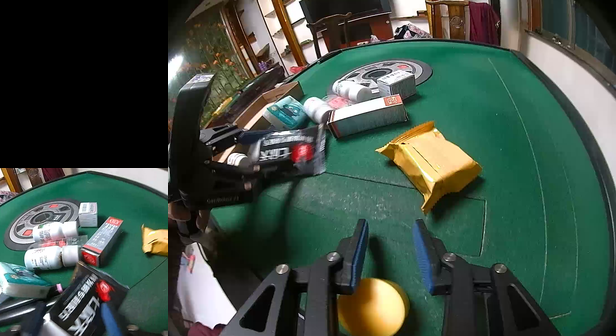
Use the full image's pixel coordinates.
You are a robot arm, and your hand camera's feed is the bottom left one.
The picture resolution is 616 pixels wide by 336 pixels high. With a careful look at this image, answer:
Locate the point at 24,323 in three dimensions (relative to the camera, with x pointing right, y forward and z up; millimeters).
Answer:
(-44, 70, -51)

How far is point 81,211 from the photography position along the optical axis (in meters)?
0.213

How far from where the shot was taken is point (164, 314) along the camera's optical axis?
11.2cm

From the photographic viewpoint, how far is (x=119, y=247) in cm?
19.2

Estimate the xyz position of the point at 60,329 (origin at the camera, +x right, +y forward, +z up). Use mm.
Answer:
(-20, 85, -64)

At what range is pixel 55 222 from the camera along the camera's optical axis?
20.1 centimetres

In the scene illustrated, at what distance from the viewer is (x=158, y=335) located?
0.057m

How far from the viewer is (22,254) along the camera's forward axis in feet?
0.690

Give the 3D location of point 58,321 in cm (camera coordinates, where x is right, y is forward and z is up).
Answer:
(-2.2, 8.9, -5.9)

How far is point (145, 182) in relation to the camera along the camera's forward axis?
35.06 inches

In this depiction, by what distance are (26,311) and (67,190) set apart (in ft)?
1.416

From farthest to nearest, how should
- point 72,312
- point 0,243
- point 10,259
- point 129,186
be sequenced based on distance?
point 129,186
point 0,243
point 10,259
point 72,312

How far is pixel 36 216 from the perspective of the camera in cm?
30.3

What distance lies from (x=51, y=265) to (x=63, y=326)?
0.284 feet

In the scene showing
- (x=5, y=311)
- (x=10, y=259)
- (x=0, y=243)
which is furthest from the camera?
(x=0, y=243)

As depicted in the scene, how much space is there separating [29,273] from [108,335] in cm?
12.3

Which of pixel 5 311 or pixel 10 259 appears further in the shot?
pixel 10 259

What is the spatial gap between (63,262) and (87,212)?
0.104 meters

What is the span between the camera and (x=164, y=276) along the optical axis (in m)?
0.147

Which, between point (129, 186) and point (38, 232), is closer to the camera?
point (38, 232)

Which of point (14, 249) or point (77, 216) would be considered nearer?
point (14, 249)

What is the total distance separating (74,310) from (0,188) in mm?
2324

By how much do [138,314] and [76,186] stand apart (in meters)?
0.479
